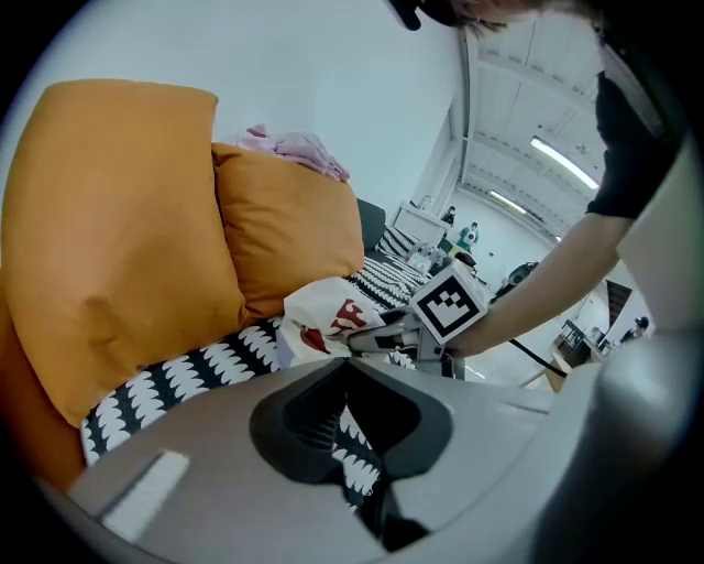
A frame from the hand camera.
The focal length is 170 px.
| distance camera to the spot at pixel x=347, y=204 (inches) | 20 |
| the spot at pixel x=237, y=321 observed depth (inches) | 10 |
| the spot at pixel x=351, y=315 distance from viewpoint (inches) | 10 |
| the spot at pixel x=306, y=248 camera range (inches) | 14 |
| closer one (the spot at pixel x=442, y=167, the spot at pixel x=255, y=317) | spot at pixel x=255, y=317 |
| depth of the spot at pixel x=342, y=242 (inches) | 19 |
